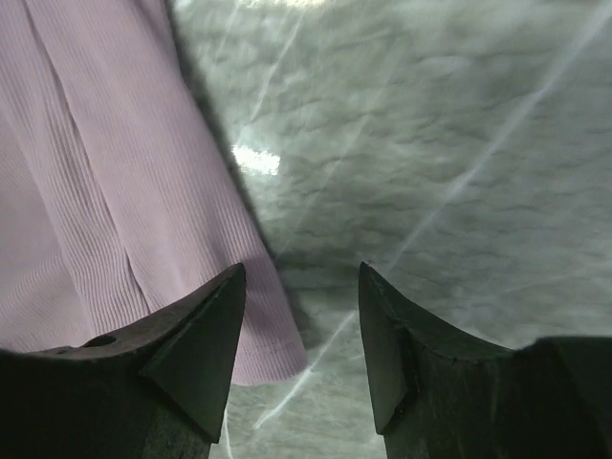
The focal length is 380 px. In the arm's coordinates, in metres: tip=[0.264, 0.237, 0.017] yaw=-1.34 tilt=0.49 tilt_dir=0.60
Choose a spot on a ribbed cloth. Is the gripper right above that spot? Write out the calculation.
Ribbed cloth: at (124, 214)
Spot straight below the gripper: (303, 265)
Gap right in the image ≈ -0.072 m
Gap up in the image ≈ 0.020 m
Image right, in the arm's axes = (cos(yaw), sin(yaw)) = (cos(-1.34), sin(-1.34)) = (0.229, -0.973)
Image up, in the arm's axes = (-sin(yaw), cos(yaw)) = (0.973, 0.229)
Move = gap right × image right + gap up × image up = -0.072 × (0.229, -0.973) + 0.020 × (0.973, 0.229) = (0.003, 0.075) m
Goal = tip + move = (0.264, 0.237) + (0.003, 0.075) = (0.267, 0.312) m
Length of the move = √(0.003² + 0.075²) = 0.075 m
Lined up (within 0.02 m)? 0.075 ≥ 0.02, so no
